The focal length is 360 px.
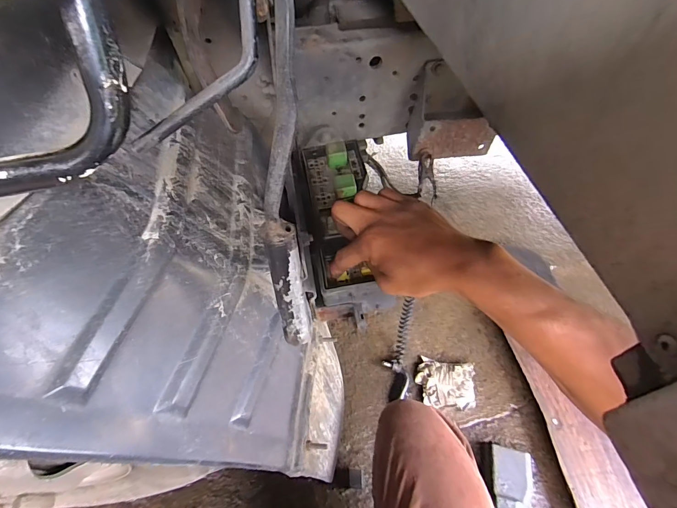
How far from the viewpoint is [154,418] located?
236 millimetres

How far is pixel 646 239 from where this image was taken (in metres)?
0.14

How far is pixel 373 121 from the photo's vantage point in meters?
0.64

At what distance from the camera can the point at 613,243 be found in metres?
0.15

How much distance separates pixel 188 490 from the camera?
0.71 m

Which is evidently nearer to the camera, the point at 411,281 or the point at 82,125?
the point at 82,125

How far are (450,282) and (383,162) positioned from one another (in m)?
1.30

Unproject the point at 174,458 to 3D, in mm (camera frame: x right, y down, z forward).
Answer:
(-117, 145, 245)

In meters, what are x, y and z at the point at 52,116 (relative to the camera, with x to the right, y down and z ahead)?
(-0.174, -0.083, 0.208)

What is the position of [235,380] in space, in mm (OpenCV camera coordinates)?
(-88, 107, 298)

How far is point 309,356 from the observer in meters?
0.44

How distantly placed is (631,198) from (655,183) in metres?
0.01

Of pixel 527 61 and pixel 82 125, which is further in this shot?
pixel 82 125

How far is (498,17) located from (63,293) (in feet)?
0.93

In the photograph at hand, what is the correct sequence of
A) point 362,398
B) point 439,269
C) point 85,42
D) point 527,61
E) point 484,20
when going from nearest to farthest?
point 85,42
point 527,61
point 484,20
point 439,269
point 362,398

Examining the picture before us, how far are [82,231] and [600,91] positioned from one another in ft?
0.86

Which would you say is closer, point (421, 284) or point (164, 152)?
point (164, 152)

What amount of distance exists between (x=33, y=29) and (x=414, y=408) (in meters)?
0.63

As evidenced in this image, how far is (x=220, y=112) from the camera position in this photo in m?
0.27

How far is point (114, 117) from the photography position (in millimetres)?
111

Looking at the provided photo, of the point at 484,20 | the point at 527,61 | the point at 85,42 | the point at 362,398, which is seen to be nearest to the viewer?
the point at 85,42

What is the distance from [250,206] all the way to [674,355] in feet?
1.01

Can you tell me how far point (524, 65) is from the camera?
0.608 feet
